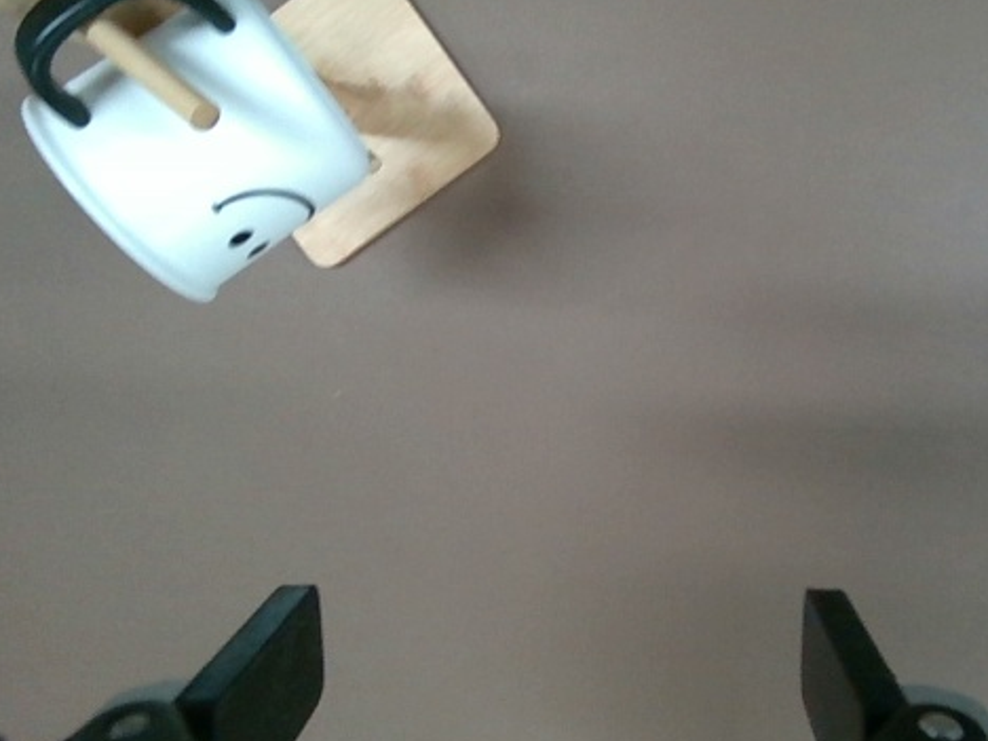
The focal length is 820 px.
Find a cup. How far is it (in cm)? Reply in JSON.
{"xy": [193, 203], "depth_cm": 28.8}
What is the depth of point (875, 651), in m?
0.125
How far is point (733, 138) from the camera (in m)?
0.564
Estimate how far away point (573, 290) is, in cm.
57.7
